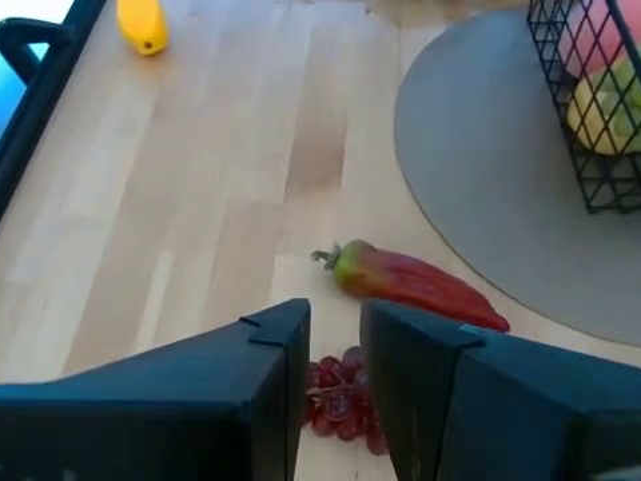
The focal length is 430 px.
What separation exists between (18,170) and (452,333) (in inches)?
17.16

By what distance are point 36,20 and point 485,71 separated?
1.510ft

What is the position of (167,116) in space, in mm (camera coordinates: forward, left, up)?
(420, 151, 122)

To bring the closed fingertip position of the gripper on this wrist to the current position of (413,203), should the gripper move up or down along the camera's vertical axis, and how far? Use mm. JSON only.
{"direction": "up", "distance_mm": 52}

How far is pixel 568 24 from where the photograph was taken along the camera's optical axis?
0.406m

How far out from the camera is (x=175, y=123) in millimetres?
415

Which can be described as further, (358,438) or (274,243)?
(274,243)

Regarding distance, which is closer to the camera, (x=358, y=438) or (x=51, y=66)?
(x=358, y=438)

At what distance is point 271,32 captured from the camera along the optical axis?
1.567 feet

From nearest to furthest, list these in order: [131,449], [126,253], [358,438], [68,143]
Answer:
[131,449] < [358,438] < [126,253] < [68,143]

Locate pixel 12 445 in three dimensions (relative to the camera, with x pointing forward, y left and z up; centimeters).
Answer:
(3.5, 2.6, -1.7)

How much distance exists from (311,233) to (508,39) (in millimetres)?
314

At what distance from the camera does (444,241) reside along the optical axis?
14.24 inches

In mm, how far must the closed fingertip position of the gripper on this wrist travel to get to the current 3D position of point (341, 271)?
208

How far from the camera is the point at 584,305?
1.099 ft

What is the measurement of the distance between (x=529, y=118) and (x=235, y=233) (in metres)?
0.297

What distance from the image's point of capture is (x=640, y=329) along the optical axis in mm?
327

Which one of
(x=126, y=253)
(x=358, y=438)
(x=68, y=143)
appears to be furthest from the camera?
(x=68, y=143)

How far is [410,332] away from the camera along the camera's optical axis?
0.080m

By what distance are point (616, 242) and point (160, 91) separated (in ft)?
1.437

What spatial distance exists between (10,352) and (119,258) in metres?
0.103

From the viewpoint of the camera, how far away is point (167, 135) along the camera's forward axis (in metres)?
0.409

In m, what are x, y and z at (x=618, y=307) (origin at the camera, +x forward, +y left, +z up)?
(0.334, -0.224, -0.051)

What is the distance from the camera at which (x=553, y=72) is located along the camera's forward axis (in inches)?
17.46

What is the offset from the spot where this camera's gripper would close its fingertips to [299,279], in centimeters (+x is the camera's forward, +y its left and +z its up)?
(23.3, 2.1, -1.1)

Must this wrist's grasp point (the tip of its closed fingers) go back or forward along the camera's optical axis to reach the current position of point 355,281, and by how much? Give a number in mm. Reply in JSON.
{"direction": "forward", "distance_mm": 206}
